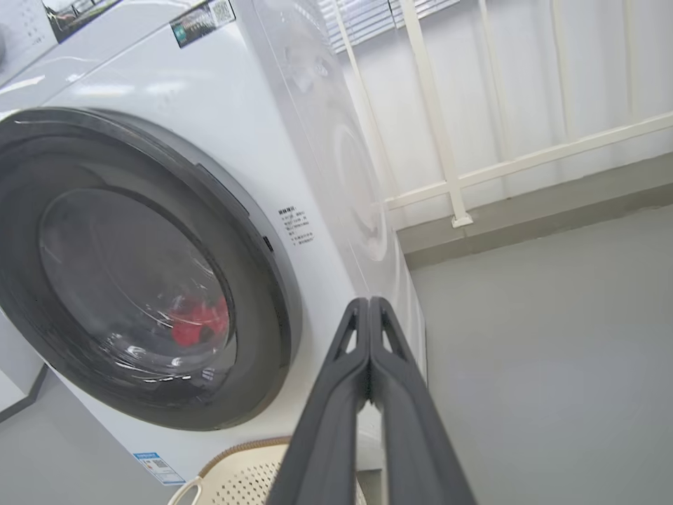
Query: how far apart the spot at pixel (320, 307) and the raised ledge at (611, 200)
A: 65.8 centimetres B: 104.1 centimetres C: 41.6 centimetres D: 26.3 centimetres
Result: B
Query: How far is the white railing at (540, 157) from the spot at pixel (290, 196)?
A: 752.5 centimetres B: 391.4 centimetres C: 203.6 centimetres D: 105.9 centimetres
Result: D
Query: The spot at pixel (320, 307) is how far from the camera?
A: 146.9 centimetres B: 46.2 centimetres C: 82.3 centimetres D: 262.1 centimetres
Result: B
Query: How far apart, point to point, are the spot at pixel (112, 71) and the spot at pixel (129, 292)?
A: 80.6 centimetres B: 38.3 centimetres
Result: B
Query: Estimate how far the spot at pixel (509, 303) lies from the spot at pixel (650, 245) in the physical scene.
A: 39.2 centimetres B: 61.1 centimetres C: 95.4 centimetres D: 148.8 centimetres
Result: A
